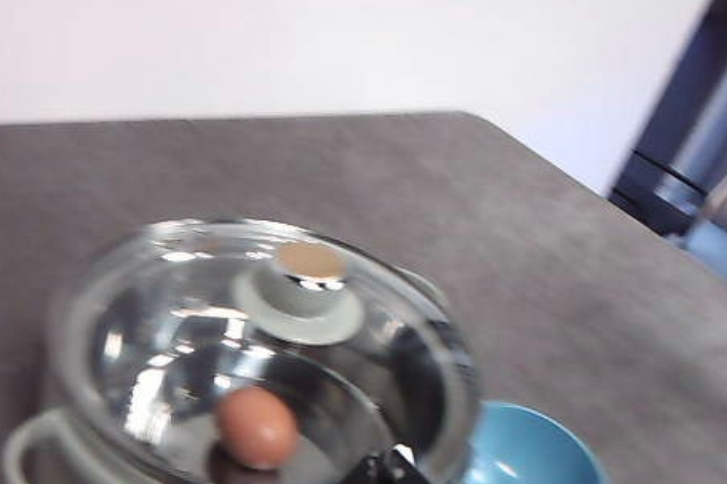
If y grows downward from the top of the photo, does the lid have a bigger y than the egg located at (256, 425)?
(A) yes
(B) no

(B)

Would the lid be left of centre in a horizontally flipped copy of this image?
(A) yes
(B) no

(B)

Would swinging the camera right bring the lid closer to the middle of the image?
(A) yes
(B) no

(B)

